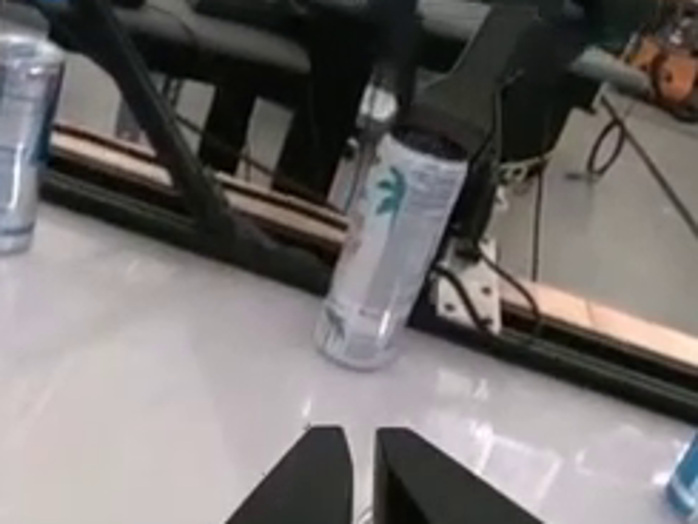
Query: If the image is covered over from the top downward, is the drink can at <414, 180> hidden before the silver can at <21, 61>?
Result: No
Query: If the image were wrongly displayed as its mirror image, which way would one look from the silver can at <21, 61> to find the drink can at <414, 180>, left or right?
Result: Left
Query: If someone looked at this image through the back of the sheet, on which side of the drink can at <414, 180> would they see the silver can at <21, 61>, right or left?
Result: Right
